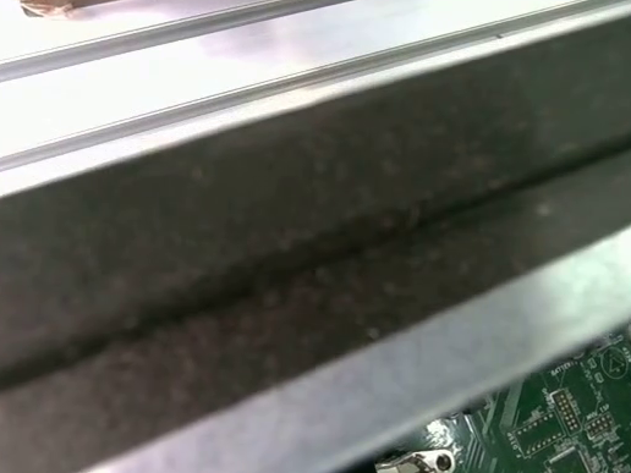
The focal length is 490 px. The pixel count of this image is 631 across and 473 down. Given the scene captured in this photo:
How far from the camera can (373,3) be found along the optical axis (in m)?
0.242

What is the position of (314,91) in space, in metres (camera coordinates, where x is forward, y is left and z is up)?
(0.224, 0.000, 0.066)

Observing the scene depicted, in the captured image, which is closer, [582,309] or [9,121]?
[582,309]

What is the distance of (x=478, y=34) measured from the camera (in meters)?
0.248

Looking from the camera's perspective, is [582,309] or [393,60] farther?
[393,60]

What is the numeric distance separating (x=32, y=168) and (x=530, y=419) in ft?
0.718

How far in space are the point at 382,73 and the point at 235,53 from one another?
0.069 m

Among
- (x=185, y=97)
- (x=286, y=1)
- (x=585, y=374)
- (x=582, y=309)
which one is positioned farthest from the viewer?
(x=286, y=1)

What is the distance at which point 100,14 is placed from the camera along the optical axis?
0.701 feet

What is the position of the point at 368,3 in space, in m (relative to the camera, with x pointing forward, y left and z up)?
(0.242, -0.026, 0.114)

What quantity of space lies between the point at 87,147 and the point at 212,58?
0.067 m

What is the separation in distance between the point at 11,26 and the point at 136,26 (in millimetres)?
50

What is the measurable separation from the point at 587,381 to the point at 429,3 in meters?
0.192

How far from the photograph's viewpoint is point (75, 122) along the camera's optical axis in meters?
0.202

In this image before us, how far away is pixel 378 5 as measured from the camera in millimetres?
242

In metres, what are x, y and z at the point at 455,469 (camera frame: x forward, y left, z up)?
(0.170, -0.051, -0.084)

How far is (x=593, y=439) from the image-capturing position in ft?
0.600

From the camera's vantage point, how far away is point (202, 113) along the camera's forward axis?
21.2cm

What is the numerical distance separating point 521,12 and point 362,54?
94 mm

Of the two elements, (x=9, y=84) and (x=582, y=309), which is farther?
(x=9, y=84)

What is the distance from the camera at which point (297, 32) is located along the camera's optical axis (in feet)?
0.757

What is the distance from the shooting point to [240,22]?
0.227 meters

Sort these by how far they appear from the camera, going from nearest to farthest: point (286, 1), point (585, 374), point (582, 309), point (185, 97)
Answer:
point (582, 309)
point (585, 374)
point (185, 97)
point (286, 1)
